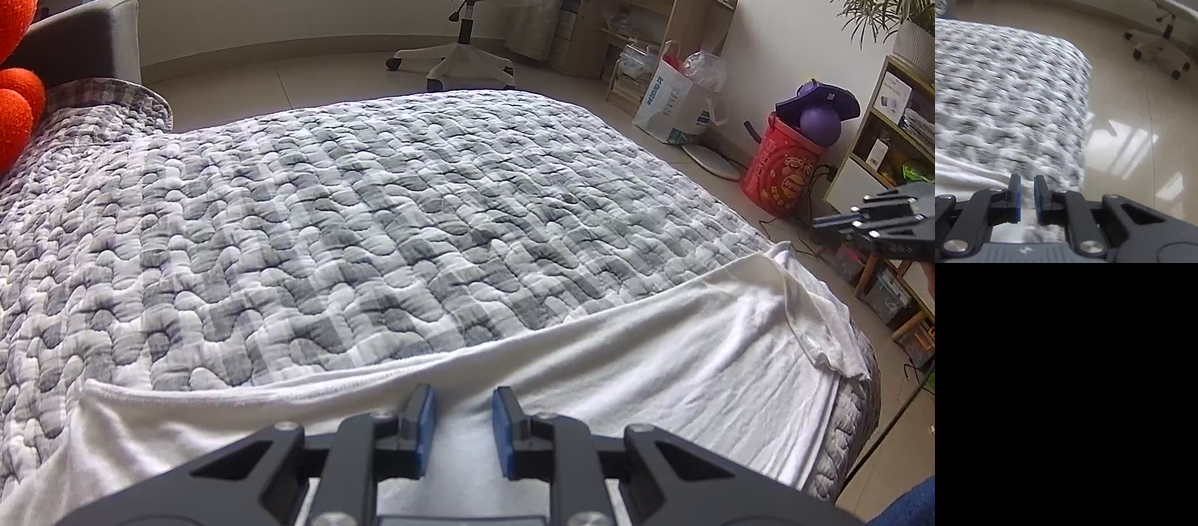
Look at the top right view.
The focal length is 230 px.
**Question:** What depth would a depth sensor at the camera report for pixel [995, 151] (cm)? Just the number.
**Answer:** 21.9

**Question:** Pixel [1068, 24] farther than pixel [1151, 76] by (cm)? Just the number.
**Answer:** 33.1

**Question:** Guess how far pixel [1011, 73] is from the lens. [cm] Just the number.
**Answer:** 31.9

